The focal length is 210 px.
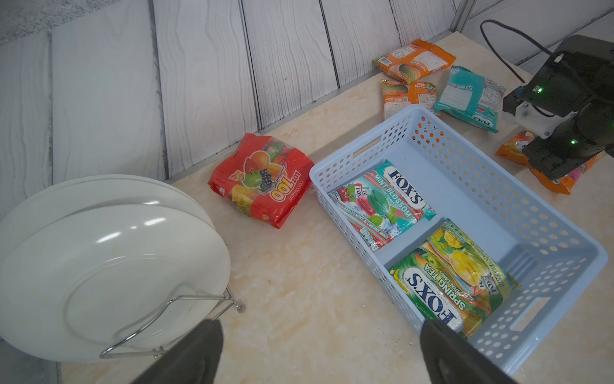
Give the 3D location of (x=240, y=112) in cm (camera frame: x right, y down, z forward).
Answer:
(-15.5, -17.9, 45.7)

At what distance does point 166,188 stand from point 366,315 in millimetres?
311

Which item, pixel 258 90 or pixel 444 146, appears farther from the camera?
pixel 258 90

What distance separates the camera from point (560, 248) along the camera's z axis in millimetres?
308

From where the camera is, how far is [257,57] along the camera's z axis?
0.402 metres

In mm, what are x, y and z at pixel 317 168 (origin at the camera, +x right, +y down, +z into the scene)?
(7, -49, 344)

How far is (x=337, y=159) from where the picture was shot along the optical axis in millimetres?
357

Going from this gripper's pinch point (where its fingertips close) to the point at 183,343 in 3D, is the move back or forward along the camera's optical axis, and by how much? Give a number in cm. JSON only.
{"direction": "back", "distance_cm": 2.1}

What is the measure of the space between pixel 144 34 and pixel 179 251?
0.295 metres

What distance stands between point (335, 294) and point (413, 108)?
0.331 metres

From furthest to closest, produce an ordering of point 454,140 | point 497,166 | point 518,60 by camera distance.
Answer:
point 518,60 > point 454,140 > point 497,166

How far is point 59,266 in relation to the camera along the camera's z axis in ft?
0.583

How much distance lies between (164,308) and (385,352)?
28.6cm

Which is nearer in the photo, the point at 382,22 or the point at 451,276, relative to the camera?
the point at 451,276

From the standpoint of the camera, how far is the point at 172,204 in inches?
9.19

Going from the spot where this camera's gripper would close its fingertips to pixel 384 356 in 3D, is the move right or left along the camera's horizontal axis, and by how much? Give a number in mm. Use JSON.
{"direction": "right", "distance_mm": 99}

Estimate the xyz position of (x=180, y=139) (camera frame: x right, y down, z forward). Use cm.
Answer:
(-26.3, -11.5, 42.3)

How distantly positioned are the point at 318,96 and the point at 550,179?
1.525ft

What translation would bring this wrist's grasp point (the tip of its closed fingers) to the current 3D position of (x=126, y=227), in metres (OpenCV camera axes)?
(-0.173, -0.028, 0.102)

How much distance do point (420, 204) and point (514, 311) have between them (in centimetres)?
17.7

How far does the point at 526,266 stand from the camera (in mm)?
341

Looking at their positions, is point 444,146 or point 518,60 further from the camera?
point 518,60

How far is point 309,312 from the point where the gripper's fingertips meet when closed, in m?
0.256

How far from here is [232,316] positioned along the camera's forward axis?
0.329 meters

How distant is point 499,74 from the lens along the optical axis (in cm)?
55.2

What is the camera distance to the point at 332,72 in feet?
1.692

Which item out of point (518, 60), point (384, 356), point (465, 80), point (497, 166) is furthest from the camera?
point (518, 60)
